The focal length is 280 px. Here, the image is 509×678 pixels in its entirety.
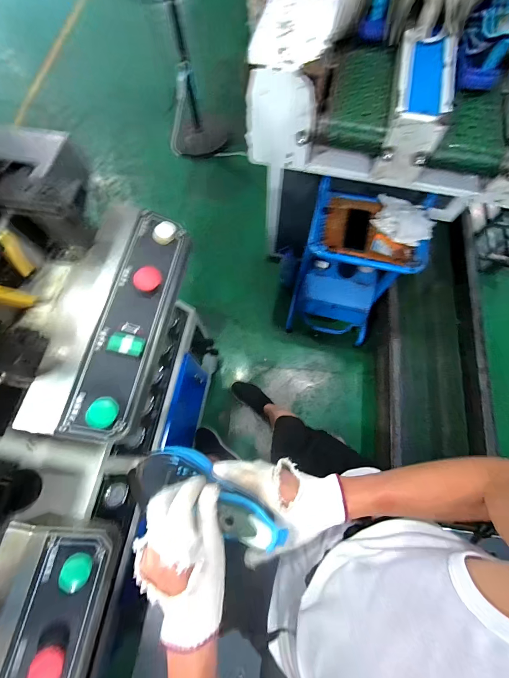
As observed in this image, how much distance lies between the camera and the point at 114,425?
1.469 ft

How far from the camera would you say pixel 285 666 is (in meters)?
0.426

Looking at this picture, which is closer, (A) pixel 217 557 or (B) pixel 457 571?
(B) pixel 457 571

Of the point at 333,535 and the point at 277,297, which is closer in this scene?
the point at 333,535

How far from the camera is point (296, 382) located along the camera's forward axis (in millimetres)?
1406

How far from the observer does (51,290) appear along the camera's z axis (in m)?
0.481

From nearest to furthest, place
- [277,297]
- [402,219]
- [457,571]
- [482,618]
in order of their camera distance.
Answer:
[482,618] → [457,571] → [402,219] → [277,297]

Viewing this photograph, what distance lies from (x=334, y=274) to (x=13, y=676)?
138.0cm

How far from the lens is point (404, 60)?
2.037 feet

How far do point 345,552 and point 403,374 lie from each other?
0.937 metres

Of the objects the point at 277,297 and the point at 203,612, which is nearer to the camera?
the point at 203,612

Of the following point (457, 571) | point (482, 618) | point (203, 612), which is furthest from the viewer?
point (203, 612)

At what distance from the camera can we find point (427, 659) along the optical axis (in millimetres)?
189

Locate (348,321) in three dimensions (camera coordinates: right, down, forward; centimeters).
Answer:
(46.0, -8.6, 139.3)

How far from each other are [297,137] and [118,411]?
68.3 cm

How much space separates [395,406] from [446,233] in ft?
3.078

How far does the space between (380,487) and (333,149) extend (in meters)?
0.730

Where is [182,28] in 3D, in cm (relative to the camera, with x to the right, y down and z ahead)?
(-37.3, -160.6, 146.8)

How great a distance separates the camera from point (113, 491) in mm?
640

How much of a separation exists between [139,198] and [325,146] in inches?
57.89

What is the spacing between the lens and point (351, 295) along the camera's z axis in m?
1.332

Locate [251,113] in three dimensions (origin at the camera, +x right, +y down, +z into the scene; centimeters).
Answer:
(-0.7, -49.5, 62.2)

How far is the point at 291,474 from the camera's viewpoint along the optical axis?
0.405 meters
